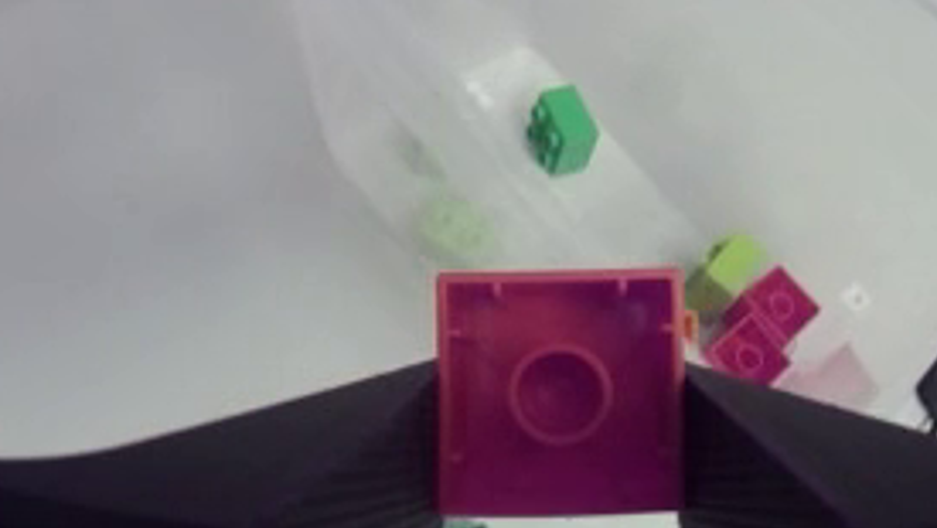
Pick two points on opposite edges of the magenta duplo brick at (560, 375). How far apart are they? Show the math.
True size ≈ 3.3 cm
Endpoints: (560, 270), (560, 516)
Size in pixels = 516 − 270 = 246 px
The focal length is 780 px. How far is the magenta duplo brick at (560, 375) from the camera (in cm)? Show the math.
Distance from the camera = focal length × true size / size in pixels = 780 × 3.3 / 246 = 10.5 cm
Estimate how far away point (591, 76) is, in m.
0.414
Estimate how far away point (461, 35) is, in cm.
39.9
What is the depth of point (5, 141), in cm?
33.3
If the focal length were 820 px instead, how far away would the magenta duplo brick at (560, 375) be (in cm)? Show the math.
Distance from the camera = focal length × true size / size in pixels = 820 × 3.3 / 246 = 11.0 cm
